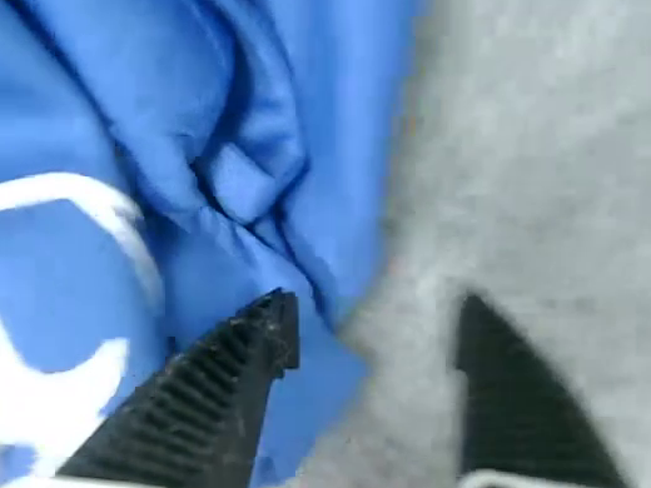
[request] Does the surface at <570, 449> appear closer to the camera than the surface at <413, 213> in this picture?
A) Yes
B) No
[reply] A
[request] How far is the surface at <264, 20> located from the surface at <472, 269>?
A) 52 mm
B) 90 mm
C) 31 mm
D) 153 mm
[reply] B
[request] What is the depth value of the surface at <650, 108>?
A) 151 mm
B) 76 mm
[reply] A
